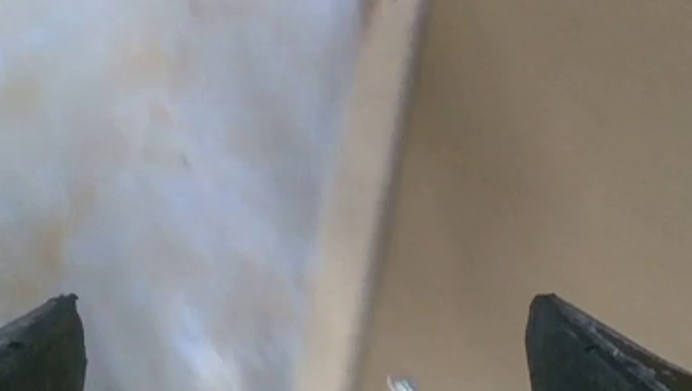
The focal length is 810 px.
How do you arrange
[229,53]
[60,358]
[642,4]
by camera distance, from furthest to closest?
1. [229,53]
2. [642,4]
3. [60,358]

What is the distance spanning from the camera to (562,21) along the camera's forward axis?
214 millimetres

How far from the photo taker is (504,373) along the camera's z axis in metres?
0.23

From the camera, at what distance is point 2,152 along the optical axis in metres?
0.26

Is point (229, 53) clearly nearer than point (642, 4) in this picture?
No

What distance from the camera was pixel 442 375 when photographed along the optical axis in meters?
0.23

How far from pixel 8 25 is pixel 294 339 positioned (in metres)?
0.14

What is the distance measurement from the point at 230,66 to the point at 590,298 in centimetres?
12.1

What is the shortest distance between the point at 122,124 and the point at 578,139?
13.6 centimetres

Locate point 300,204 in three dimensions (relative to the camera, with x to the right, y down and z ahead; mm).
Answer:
(-14, 3, 238)

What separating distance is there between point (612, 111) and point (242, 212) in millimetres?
109

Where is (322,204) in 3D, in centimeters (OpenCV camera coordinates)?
(-0.7, 0.3, 23.6)

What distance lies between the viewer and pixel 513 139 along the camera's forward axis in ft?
0.72

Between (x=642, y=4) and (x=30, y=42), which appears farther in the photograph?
(x=30, y=42)

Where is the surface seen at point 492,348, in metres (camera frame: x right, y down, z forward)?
(0.041, 0.043, 0.229)

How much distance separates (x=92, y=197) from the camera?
25.6 cm

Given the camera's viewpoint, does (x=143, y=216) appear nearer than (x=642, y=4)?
No

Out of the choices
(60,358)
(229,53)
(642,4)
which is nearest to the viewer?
(60,358)

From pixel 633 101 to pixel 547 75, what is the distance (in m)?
0.02

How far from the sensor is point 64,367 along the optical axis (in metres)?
0.13

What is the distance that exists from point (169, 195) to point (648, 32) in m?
0.14

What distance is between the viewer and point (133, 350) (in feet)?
0.85

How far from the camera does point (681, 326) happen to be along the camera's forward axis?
0.21 m
